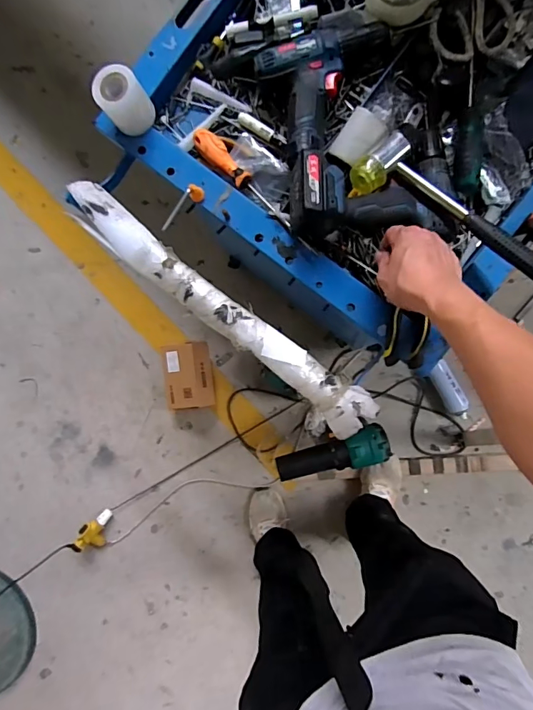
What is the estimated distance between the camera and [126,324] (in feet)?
4.67

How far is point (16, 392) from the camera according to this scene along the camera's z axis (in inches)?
57.02

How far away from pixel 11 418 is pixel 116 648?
0.81 meters

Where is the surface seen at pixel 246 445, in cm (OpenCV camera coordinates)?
(-6.0, 27.8, 136.1)

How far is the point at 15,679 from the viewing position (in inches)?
56.20

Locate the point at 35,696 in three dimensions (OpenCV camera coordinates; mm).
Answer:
(-757, 1120, 1451)

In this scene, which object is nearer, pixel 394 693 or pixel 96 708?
pixel 394 693

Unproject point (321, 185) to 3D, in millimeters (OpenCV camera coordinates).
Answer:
(65, -203, 529)

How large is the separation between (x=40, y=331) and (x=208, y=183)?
1055 millimetres

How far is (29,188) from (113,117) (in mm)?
1043

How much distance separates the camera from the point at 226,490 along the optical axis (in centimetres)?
135.5

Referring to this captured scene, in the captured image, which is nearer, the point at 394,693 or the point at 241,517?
the point at 394,693

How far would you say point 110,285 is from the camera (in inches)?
56.44

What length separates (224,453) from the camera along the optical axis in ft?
4.49

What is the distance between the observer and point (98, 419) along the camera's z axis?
1.41 metres

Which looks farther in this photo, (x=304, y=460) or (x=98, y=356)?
(x=98, y=356)

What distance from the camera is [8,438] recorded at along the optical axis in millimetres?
1445

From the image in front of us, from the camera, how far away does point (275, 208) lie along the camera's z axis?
0.64m

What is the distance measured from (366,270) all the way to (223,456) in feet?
2.96

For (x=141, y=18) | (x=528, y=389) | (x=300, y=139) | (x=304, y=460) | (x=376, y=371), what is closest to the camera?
(x=528, y=389)

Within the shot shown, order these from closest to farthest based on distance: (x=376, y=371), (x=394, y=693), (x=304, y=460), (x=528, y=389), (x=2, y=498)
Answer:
(x=528, y=389), (x=394, y=693), (x=304, y=460), (x=376, y=371), (x=2, y=498)

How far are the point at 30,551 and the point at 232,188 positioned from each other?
4.324 ft

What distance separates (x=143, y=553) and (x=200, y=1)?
139.6 cm
